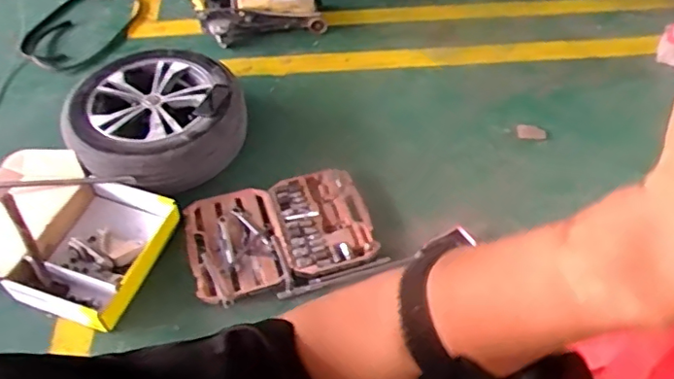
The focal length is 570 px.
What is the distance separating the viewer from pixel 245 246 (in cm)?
171.0

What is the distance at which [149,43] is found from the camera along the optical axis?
211.7cm

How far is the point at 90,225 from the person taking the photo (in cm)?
171.7

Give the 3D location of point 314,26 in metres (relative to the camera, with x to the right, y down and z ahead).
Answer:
(-0.092, -0.655, 2.303)

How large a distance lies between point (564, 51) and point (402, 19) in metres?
0.696

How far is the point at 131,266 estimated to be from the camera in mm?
1636

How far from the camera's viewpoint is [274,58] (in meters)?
2.194

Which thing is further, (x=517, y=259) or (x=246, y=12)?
(x=246, y=12)

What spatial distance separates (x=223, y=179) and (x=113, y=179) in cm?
36.5

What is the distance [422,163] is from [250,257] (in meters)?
0.749

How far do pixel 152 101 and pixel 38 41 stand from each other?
70.1cm

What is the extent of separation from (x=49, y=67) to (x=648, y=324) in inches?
88.83

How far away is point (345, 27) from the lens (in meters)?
2.384

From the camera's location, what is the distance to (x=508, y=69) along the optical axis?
2087 mm

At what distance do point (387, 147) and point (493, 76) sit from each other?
46.8 cm

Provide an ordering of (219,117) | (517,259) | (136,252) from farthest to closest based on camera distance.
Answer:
1. (219,117)
2. (136,252)
3. (517,259)

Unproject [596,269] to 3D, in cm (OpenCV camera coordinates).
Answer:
(10.1, 3.1, 22.2)

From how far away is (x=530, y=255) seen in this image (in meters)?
0.250

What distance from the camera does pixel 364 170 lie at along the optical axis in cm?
207.4

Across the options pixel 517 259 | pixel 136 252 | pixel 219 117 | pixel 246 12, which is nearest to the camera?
pixel 517 259

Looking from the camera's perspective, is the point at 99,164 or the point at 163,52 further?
the point at 163,52

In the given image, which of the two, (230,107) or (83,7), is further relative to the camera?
(83,7)

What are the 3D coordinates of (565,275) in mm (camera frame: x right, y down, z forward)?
(93, 35, 232)
